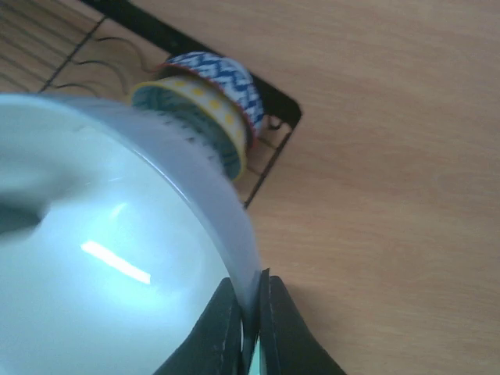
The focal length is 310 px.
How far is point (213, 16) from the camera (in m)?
0.39
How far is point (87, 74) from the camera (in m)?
0.35
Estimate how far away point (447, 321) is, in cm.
34.2
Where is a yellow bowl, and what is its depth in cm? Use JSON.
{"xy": [183, 95], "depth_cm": 23.6}
